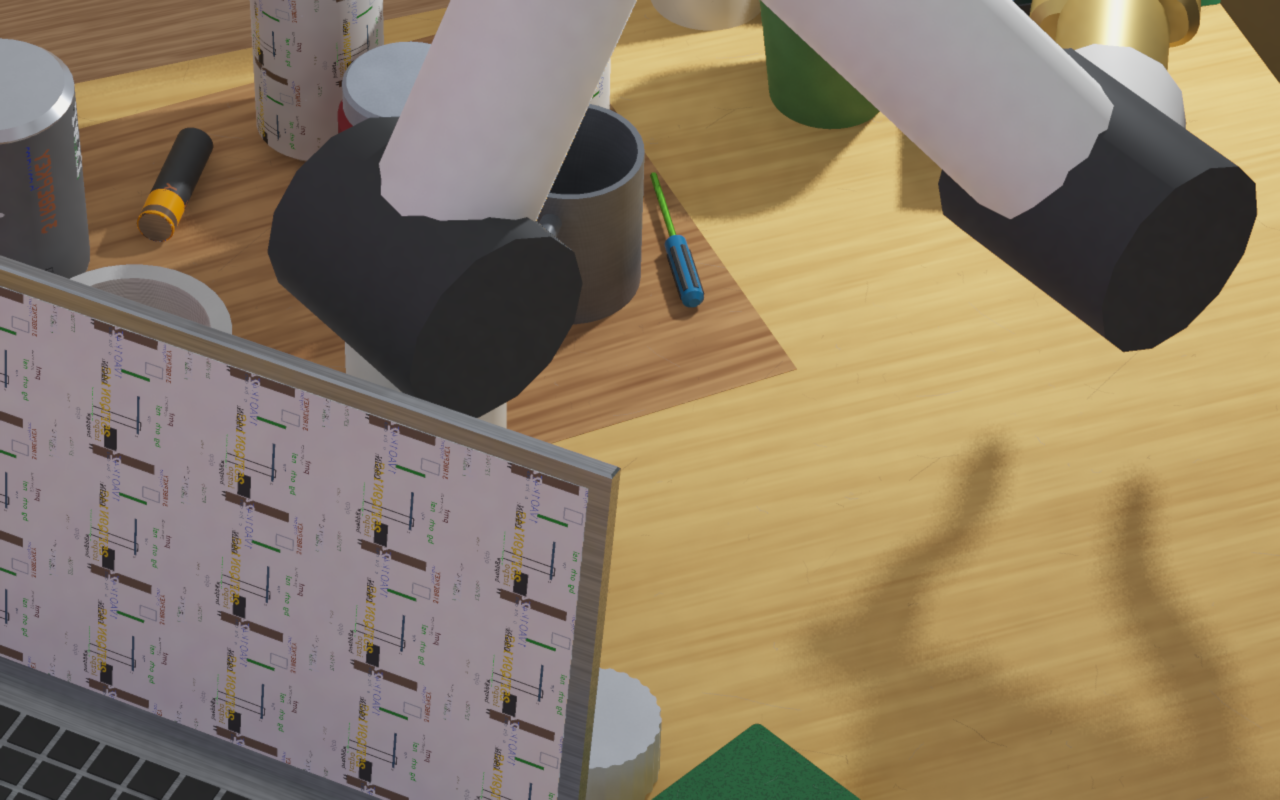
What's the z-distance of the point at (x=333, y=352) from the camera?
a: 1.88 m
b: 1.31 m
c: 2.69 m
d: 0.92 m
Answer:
a
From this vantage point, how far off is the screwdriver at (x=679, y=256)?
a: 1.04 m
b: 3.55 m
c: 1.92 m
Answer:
c
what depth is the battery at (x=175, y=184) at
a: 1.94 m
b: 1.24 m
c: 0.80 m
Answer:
a
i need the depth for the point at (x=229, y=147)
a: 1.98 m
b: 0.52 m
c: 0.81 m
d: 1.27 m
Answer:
a
